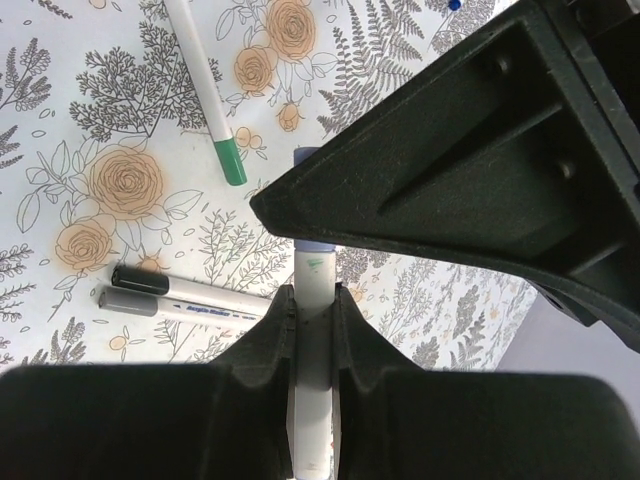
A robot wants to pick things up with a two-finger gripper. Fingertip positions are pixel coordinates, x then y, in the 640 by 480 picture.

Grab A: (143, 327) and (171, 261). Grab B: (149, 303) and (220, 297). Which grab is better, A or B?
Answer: A

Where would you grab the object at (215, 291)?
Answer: [[180, 346], [189, 252]]

